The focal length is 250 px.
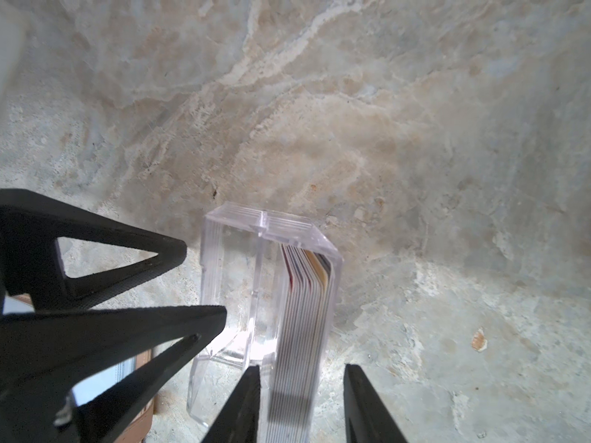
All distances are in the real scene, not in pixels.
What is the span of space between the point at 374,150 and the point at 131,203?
171 mm

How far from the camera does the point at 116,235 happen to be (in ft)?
0.435

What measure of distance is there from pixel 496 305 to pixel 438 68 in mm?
121

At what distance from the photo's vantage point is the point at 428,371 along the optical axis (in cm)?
14.0

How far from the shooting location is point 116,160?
185 mm

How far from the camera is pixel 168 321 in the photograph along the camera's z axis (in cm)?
9.3

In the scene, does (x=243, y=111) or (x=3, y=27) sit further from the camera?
(x=3, y=27)

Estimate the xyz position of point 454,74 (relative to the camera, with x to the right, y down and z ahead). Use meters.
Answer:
(0.080, -0.069, 0.128)

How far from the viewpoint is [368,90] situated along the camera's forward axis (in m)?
0.139

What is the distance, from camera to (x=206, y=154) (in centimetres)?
16.7

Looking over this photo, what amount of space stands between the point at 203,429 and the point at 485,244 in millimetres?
230

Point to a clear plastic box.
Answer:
(228, 268)

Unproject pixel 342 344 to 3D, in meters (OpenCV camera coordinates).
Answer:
(0.030, 0.073, 0.152)

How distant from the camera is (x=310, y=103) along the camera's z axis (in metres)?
0.147

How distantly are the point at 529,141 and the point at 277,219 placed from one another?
0.444 ft

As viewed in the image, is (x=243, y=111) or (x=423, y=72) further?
(x=243, y=111)

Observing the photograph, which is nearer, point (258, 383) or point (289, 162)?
point (258, 383)

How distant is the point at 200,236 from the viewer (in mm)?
172
